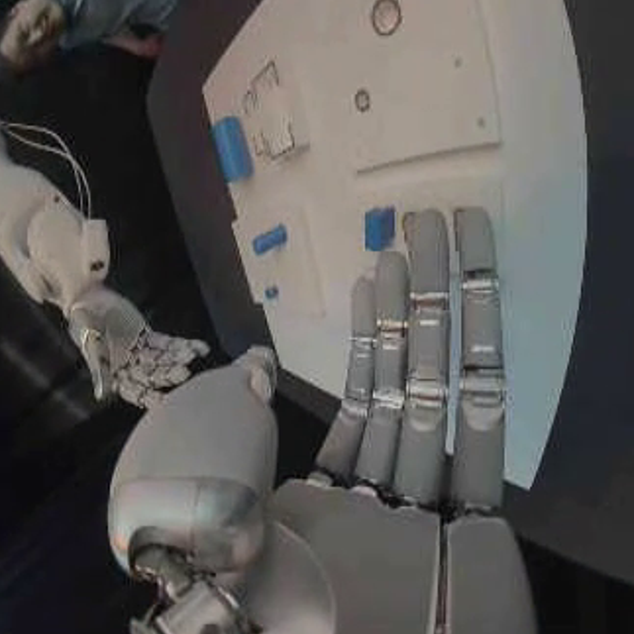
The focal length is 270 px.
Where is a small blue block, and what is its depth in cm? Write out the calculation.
Position in the image: (230, 142)
Opposite edges: (224, 118), (240, 179)
Size in pixels = √((240 - 224)² + (179 - 118)²) = 63 px
True size ≈ 6.0 cm
Depth = focal length × true size / size in pixels = 270 × 6.0 / 63 = 25.7 cm
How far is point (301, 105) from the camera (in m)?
0.203
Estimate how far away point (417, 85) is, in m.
0.131
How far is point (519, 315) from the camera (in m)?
0.144
